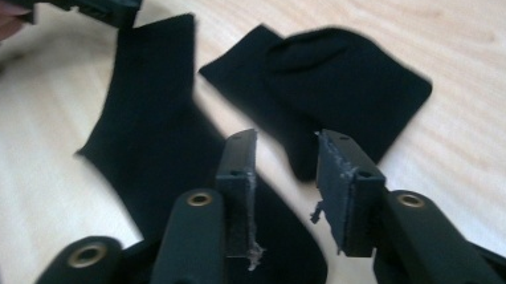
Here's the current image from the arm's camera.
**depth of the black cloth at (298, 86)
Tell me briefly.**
From the viewpoint of this photo, the black cloth at (298, 86) is 20.8cm away.

